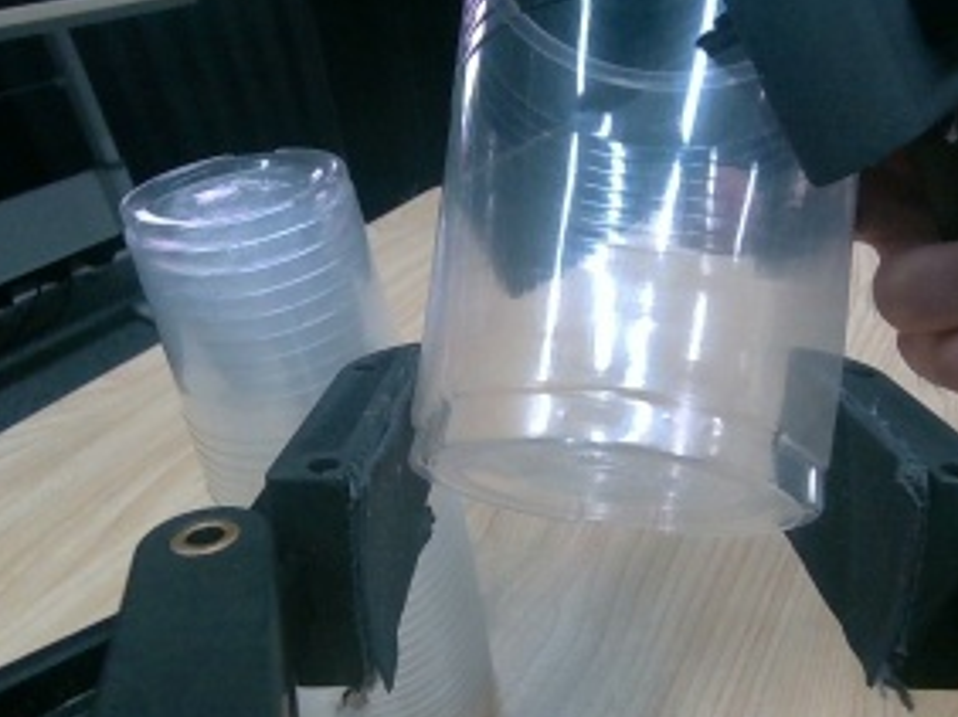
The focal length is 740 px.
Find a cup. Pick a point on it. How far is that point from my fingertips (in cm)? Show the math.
Where the fingertips would meet: at (599, 430), depth ~ 11.4 cm
Cup: at (640, 300), depth ~ 7.7 cm
Ahead = object depth - fingertip depth = 7.7 - 11.4 = -3.7 cm
Right of the fingertips ~ 0.1 cm
Down from the fingertips ~ -1.6 cm
Total distance = sqrt(ahead**2 + right**2 + down**2) = sqrt((-3.7)**2 + 0.1**2 + (-1.6)**2) = 4.0 cm
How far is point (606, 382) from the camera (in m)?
0.076
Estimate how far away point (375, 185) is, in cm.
165.2
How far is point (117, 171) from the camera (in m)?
1.566
